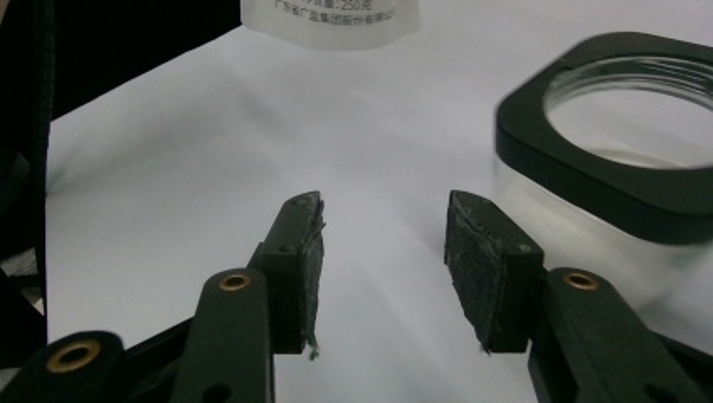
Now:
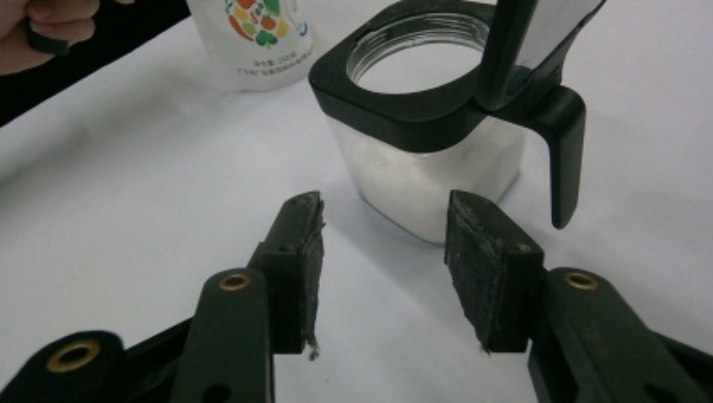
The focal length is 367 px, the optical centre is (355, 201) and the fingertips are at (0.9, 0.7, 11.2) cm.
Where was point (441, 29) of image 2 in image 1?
[659, 76]
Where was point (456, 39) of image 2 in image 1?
[679, 91]
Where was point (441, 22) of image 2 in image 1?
[661, 68]
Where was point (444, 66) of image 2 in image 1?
[646, 118]
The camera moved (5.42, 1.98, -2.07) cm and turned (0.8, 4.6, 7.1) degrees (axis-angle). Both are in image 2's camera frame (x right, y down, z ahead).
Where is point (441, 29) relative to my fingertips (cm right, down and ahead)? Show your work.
Same point in image 1: (659, 76)
Lens distortion: small
With the camera's turn undone = (659, 76) rotated by (-0.8, -4.6, -7.1) degrees = (595, 56)
Shift in x = 595 − 441 = 154 px
Pixels from centre = 595 − 355 = 240 px
Depth = (focal length × move right − pixels from centre × move ahead) ÷ shift = (367 × 5.42 − 240 × (-2.07)) ÷ 154 = (1989.14 − (-496.8)) ÷ 154 = 2485.94 ÷ 154 = 16.1 cm
Right of the camera = (x − centre x) × depth ÷ focal length = (441 − 355) × 16.1 ÷ 367 = 3.8 cm
Down from the camera = (y − centre y) × depth ÷ focal length = (29 − 201) × 16.1 ÷ 367 = -7.5 cm
Offset = (right, down, depth) − fingertips = (3.8, -7.5, 16.1) − (0.9, 0.7, 11.2) = (2.9, -8.2, 4.9) cm
Would closing now pinch that exact spot? no
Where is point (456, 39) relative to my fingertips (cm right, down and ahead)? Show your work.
Same point in image 1: (679, 91)
Lens distortion: small
With the camera's turn undone = (679, 91) rotated by (-0.8, -4.6, -7.1) degrees = (614, 68)
Shift in x = 614 − 456 = 158 px
Pixels from centre = 614 − 355 = 259 px
Depth = (focal length × move right − pixels from centre × move ahead) ÷ shift = (367 × 5.42 − 259 × (-2.07)) ÷ 158 = (1989.14 − (-536.13)) ÷ 158 = 2525.27 ÷ 158 = 16.0 cm
Right of the camera = (x − centre x) × depth ÷ focal length = (456 − 355) × 16.0 ÷ 367 = 4.4 cm
Down from the camera = (y − centre y) × depth ÷ focal length = (39 − 201) × 16.0 ÷ 367 = -7.1 cm
Offset = (right, down, depth) − fingertips = (4.4, -7.1, 16.0) − (0.9, 0.7, 11.2) = (3.5, -7.8, 4.8) cm
Would closing now pinch that exact spot? no
